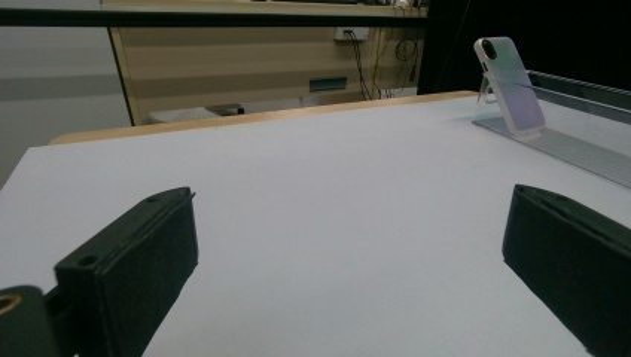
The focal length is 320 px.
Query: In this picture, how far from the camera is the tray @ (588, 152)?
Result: 39.8cm
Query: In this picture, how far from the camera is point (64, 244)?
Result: 22.3cm
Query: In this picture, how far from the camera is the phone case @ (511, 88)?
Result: 41.8cm
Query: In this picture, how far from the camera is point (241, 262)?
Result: 21.5cm
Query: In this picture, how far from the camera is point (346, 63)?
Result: 160.3cm
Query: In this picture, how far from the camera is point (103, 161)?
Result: 33.0cm
